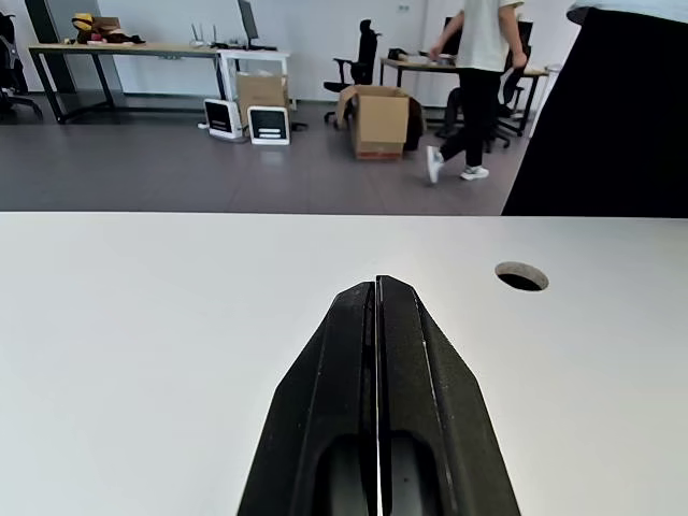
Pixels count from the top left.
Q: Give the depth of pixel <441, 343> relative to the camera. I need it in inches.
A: Around 2.7 inches.
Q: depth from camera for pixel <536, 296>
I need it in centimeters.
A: Its depth is about 34.7 centimeters.
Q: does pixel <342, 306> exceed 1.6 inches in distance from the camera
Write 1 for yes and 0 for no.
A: 1
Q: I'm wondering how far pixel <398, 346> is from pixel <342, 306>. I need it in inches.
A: Just about 0.7 inches.
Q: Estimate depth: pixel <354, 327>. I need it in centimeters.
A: 7.2 centimeters from the camera.
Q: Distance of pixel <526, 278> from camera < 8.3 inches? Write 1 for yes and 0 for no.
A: 0
